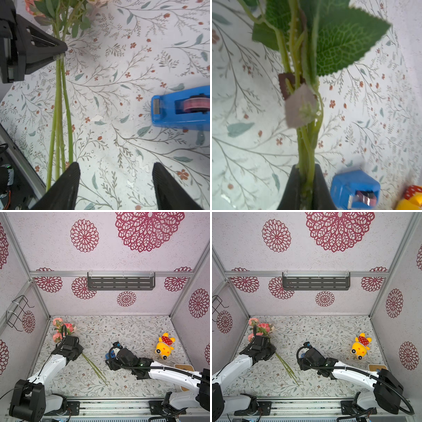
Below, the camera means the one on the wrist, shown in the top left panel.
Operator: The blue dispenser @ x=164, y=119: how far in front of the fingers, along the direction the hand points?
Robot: The forward offset of the blue dispenser @ x=164, y=119 from the gripper's fingertips along the approach axis is 103 millimeters.
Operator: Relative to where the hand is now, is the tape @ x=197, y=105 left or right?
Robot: Relative to my fingers, the tape @ x=197, y=105 is on my right.
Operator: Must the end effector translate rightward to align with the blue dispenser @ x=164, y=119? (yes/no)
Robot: Yes
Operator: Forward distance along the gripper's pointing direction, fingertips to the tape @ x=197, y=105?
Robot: Along where the gripper points, the separation between its tips and the tape @ x=197, y=105 is 86 millimeters.
